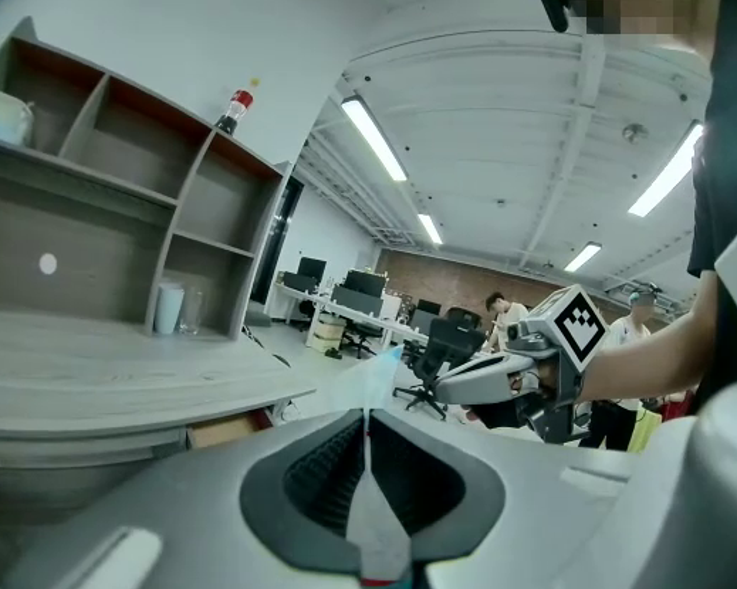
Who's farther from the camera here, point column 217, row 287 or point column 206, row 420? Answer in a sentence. Given point column 217, row 287 and point column 206, row 420, the farther one from the lens is point column 217, row 287.
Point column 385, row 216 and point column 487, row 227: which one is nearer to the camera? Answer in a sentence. From the camera's viewpoint, the closer of point column 385, row 216 and point column 487, row 227 is point column 487, row 227.
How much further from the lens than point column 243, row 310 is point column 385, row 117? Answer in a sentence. Depth-wise, point column 385, row 117 exceeds point column 243, row 310 by 136.4 cm.
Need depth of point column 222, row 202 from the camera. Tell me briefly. The depth at point column 222, row 202 is 58.1 cm.
